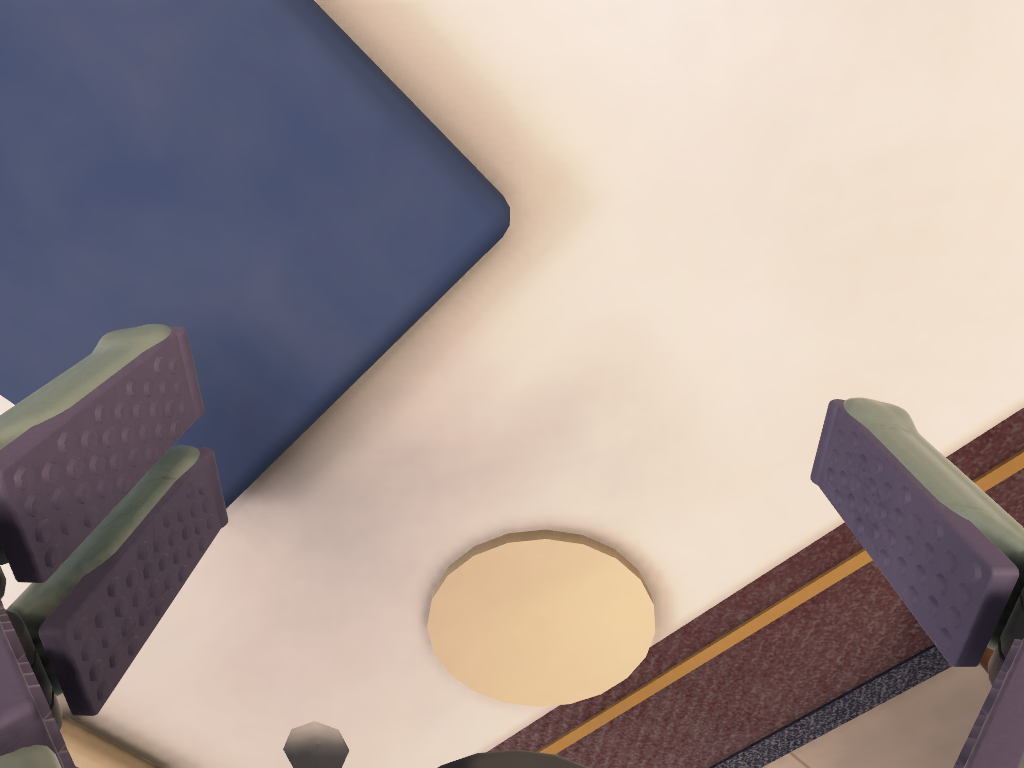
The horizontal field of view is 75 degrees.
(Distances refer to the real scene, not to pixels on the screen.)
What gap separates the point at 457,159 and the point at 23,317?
14.7 cm

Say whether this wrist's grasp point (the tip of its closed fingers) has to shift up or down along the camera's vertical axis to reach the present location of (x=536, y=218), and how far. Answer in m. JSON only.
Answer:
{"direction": "up", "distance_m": 0.064}

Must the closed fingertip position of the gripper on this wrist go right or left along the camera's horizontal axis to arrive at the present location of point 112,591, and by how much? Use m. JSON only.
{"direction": "left", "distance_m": 0.061}

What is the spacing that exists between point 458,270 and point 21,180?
128mm

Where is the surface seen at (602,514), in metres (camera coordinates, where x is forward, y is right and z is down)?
(0.271, 0.037, 0.053)

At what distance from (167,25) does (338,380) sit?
109 millimetres

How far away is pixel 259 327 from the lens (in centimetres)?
21.2

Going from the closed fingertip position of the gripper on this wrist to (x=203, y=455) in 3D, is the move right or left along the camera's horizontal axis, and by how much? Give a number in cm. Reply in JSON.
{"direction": "left", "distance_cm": 6.1}

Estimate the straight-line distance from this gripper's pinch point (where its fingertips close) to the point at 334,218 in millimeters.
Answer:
102

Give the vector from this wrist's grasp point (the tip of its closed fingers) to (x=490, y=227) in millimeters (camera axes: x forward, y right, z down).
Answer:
(66, -7, -56)

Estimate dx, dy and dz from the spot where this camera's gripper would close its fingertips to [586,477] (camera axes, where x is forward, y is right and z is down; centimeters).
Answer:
(13.1, 2.9, 2.7)

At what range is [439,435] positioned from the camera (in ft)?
0.838

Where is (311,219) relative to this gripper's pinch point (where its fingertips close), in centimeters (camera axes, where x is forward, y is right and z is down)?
(6.5, -6.0, -5.8)

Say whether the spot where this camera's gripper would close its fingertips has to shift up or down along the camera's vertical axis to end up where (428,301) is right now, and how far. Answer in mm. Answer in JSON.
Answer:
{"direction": "up", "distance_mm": 36}

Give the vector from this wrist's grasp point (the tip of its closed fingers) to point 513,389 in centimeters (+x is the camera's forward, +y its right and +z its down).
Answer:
(11.4, 0.0, -0.8)

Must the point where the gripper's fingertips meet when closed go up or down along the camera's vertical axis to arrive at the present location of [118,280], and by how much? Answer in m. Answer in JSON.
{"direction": "up", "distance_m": 0.042}

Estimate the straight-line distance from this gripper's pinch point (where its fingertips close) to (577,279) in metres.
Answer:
0.108

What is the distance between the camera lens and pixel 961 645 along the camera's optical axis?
0.092 meters

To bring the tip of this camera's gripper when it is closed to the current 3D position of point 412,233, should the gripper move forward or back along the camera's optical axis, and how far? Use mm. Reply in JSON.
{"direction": "forward", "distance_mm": 66}

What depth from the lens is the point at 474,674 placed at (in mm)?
305
